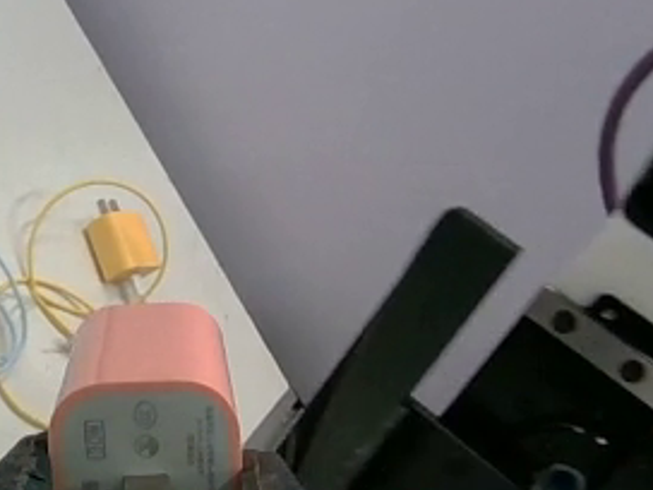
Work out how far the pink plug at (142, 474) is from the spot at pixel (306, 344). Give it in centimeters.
70.9 cm
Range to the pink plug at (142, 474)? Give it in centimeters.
12.8 cm
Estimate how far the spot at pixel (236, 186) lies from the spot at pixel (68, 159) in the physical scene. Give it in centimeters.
17.7 cm
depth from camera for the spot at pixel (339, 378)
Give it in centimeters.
23.0 cm
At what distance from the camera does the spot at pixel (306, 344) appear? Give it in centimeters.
83.4 cm
